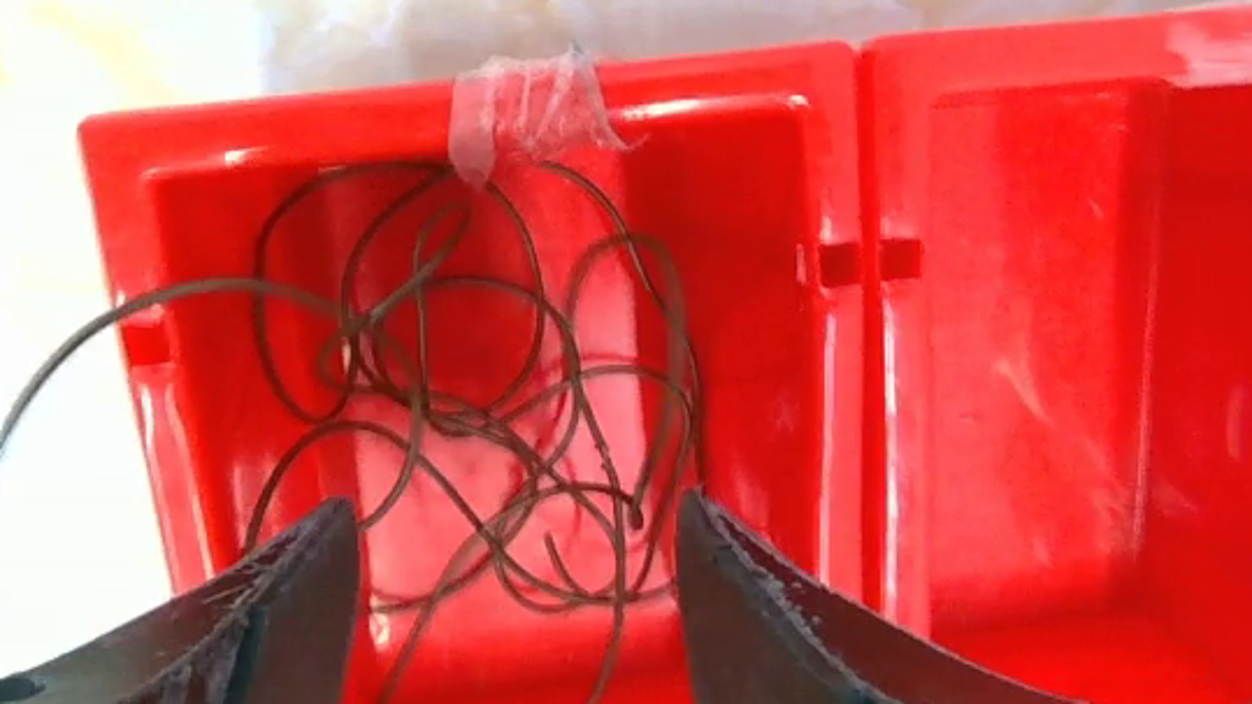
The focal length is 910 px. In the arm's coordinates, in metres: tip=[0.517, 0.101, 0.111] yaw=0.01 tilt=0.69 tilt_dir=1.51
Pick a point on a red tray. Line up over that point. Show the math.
Red tray: at (1006, 291)
Going straight down, the gripper lands at: (503, 413)
Offset right in the image ≈ 0.128 m
Offset up in the image ≈ 0.031 m
Image right, in the arm's axes = (cos(yaw), sin(yaw)) = (cos(0.01), sin(0.01)) = (1.000, 0.010)
Image up, in the arm's axes = (-sin(yaw), cos(yaw)) = (-0.010, 1.000)
Move = offset right · image right + offset up · image up = 0.128 · (1.000, 0.010) + 0.031 · (-0.010, 1.000) = (0.128, 0.032) m
Target = tip + move = (0.517, 0.101) + (0.128, 0.032) = (0.645, 0.133) m
Distance to move = √(0.128² + 0.032²) = 0.132 m
Lined up already (within 0.02 m)? 0.132 ≥ 0.02, so no
